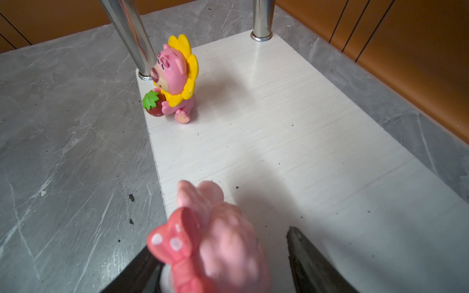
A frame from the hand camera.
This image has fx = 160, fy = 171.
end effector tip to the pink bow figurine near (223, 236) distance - 4 centimeters
